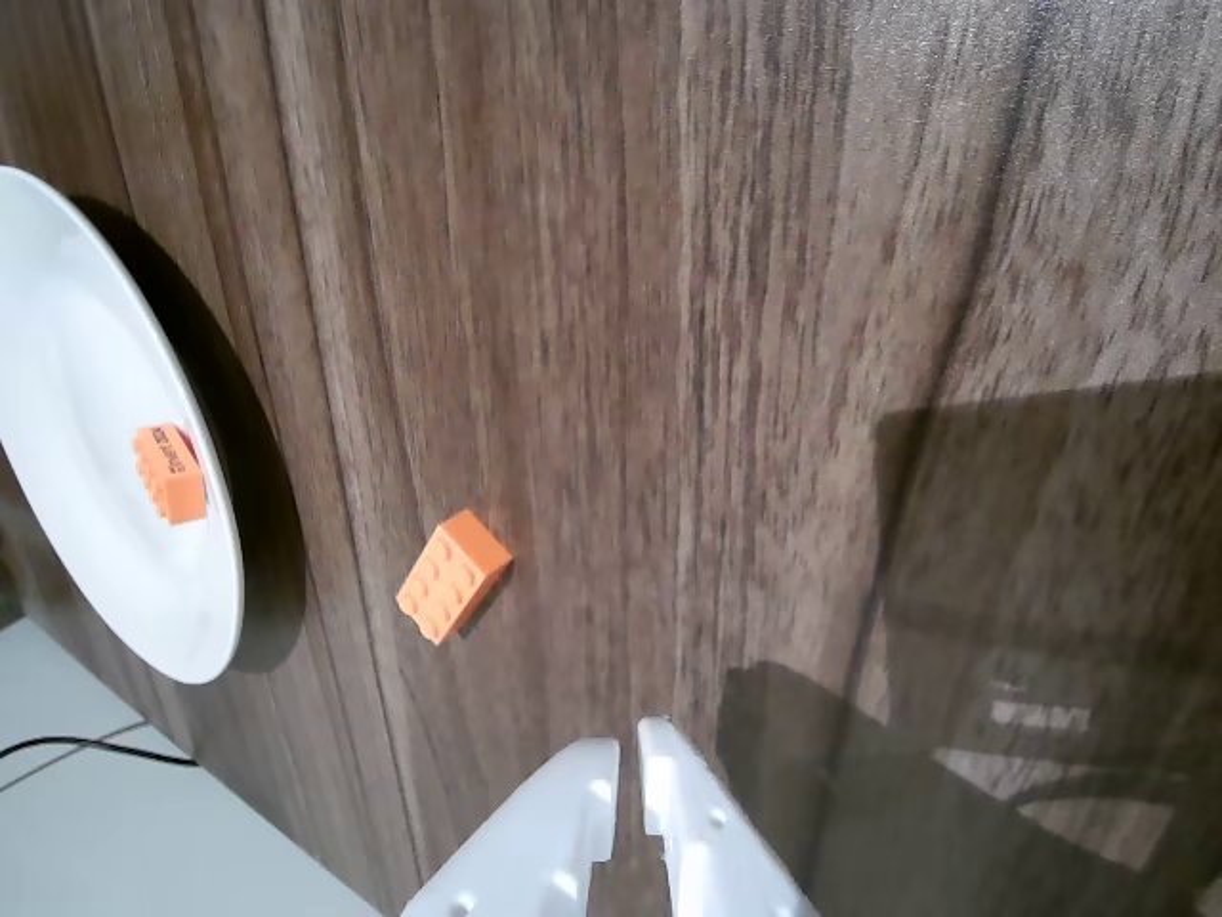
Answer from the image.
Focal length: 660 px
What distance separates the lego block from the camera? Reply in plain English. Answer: Measured from the camera, the lego block is 6.5 inches away.
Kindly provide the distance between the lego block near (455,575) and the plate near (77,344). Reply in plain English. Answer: Taking depth into account, the lego block and the plate are 8.6 inches apart.
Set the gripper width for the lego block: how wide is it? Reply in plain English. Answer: The lego block is approximately 0.8 inches in width.
